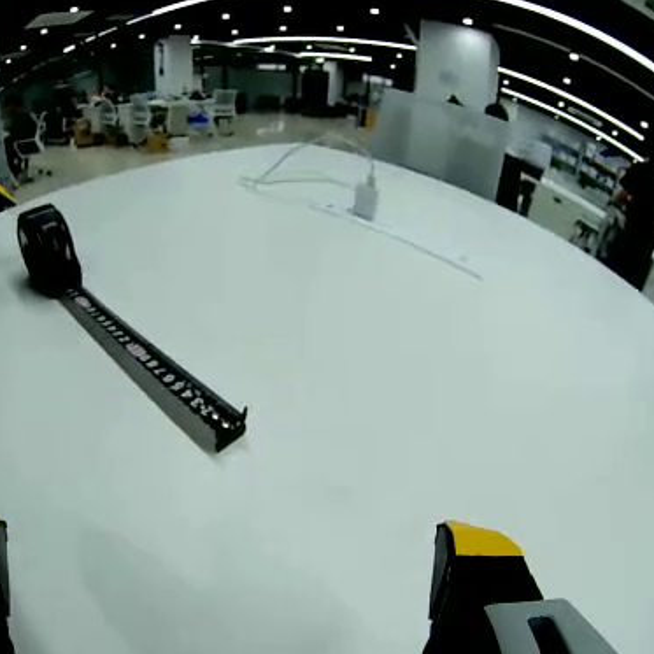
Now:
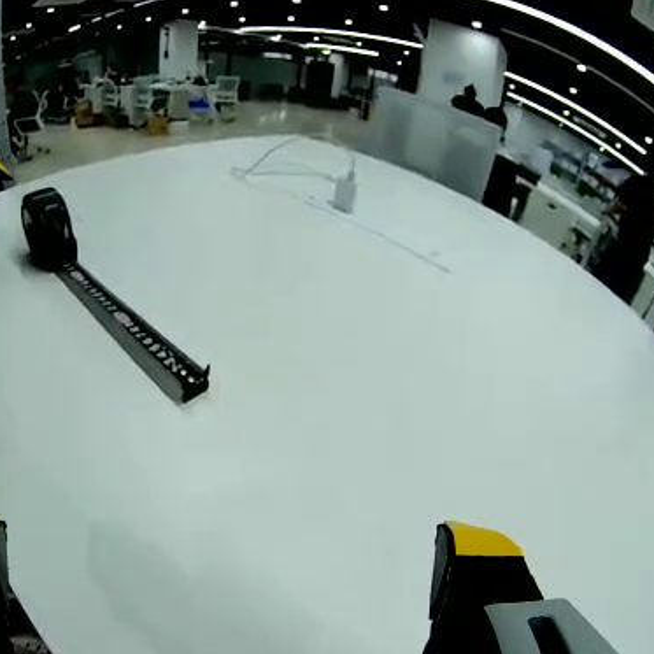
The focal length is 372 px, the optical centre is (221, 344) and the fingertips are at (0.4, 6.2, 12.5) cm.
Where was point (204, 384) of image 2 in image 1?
[241, 428]
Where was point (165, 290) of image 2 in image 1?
[182, 315]
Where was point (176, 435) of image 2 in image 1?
[205, 482]
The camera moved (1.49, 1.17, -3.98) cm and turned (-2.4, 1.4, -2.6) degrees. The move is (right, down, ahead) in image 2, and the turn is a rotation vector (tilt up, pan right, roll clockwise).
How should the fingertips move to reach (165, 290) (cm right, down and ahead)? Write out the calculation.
In image 1: (182, 315)
Lens distortion: small
Without the rotation = (182, 315) rotated by (2.4, -1.4, 2.6) degrees = (174, 297)
Shift in x = 174 - 165 = 9 px, too small to triangulate
Depth by eye ~ 35.0 cm
Right of the camera = (x - centre x) * depth / focal length = (165 - 221) * 35.0 / 372 = -5.3 cm
Down from the camera = (y - centre y) * depth / focal length = (290 - 344) * 35.0 / 372 = -5.1 cm
From the fingertips = (right, down, depth) - fingertips = (-5.3, -5.1, 35.0) - (0.4, 6.2, 12.5) = (-5.7, -11.3, 22.5) cm
Would closing now pinch that exact spot? no
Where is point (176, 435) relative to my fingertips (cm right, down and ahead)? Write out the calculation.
In image 1: (205, 482)
Lens distortion: too large to triangulate
Depth by eye ~ 23.8 cm
Right of the camera ~ -2.9 cm
Down from the camera ~ 6.0 cm
From the fingertips = (right, down, depth) - fingertips = (-2.9, 6.0, 23.8) - (0.4, 6.2, 12.5) = (-3.3, -0.2, 11.3) cm
Would closing now pinch that exact spot? no
